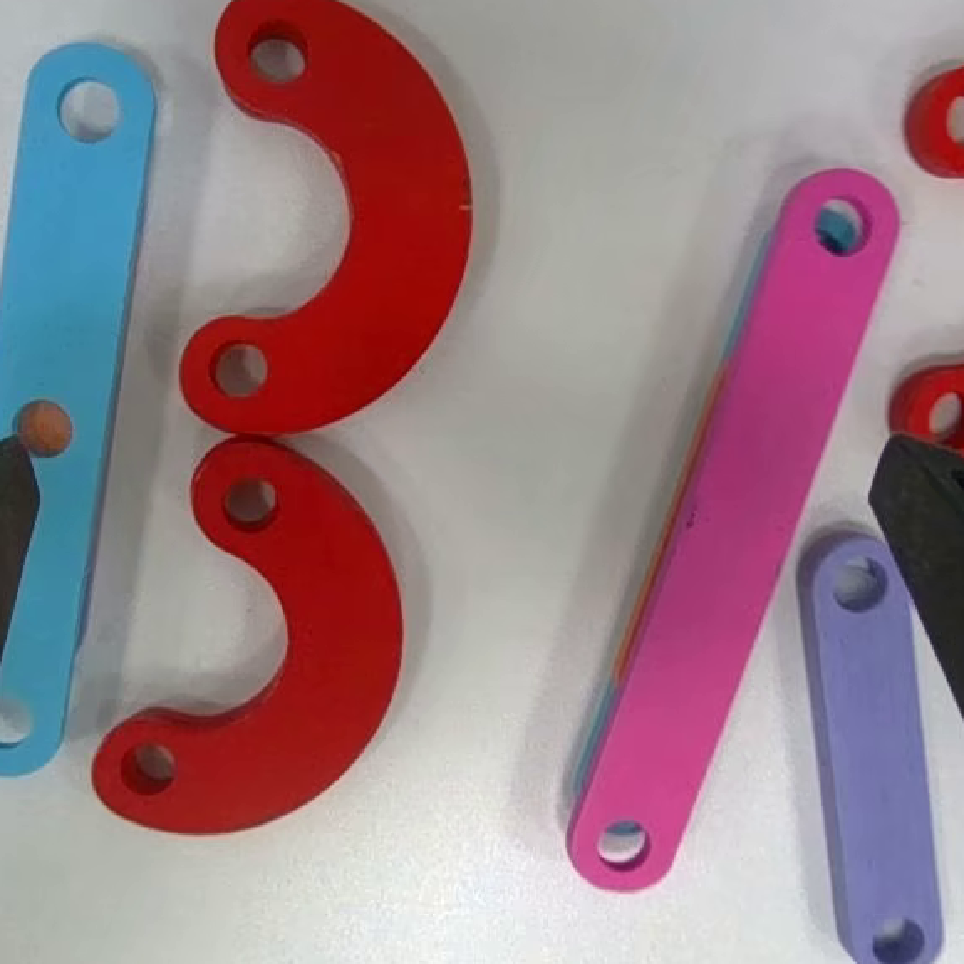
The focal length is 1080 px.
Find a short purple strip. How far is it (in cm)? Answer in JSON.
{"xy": [870, 751], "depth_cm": 19.7}
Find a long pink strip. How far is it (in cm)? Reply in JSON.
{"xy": [738, 533], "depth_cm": 18.6}
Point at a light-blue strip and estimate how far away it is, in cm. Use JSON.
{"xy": [57, 408], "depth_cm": 17.8}
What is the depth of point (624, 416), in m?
0.19
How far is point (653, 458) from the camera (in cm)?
19.4
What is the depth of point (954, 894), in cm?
21.1
